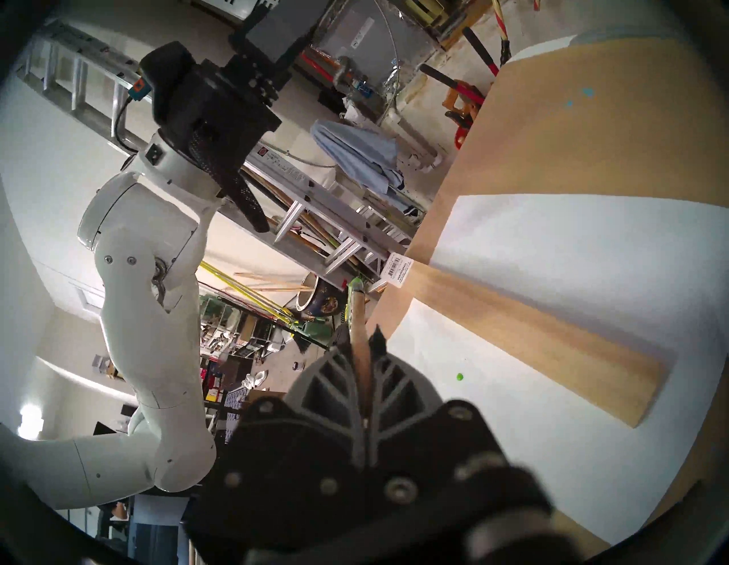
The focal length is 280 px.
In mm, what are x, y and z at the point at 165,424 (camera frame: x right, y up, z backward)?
(-234, -179, -289)

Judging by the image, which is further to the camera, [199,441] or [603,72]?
[199,441]

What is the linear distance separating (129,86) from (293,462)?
136.7cm

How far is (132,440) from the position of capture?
301mm

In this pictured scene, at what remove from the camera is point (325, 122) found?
1023 millimetres

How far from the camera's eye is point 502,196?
275 mm

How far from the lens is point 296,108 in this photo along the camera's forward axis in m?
1.326

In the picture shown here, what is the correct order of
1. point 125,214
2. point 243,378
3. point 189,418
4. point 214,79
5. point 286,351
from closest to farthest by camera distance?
point 214,79, point 125,214, point 189,418, point 286,351, point 243,378

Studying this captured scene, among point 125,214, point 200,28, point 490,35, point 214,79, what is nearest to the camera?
point 214,79

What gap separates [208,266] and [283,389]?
4.349ft

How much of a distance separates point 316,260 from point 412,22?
3.962 feet

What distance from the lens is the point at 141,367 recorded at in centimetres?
23.8

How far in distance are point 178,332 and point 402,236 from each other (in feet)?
4.130

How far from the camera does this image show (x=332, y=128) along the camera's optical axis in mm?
1017

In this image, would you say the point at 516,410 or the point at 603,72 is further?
the point at 603,72

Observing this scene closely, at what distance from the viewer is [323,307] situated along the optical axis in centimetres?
207.1

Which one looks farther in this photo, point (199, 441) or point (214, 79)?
point (199, 441)

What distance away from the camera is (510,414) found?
0.189m

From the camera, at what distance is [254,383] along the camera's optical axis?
3.333 meters

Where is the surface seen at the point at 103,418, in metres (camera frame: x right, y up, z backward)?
(-3.898, -2.168, -3.308)

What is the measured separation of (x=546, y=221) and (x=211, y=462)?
1.676 ft

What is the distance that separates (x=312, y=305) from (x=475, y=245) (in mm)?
1857

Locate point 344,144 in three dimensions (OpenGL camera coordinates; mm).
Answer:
(-64, 509, -1061)
